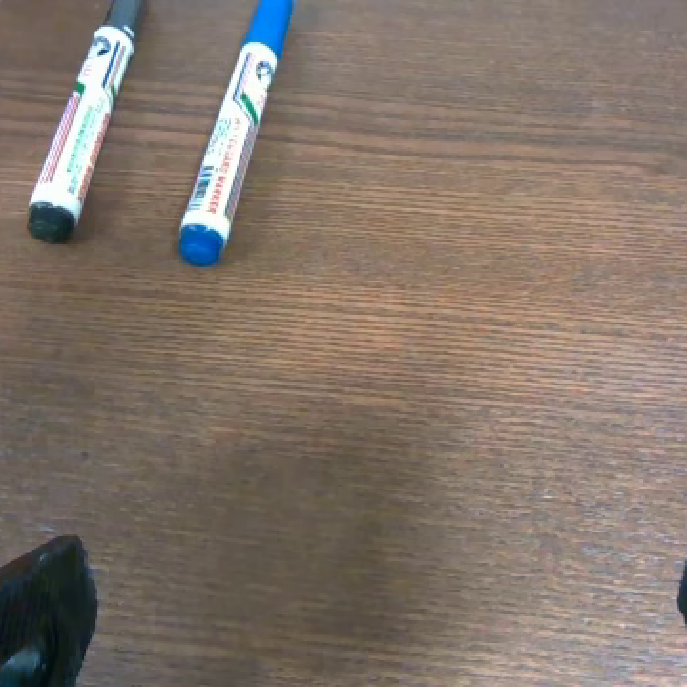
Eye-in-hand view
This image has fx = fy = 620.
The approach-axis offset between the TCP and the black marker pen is 0.166 m.
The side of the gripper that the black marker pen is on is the left.
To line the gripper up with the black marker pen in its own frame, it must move 0.047 m up.
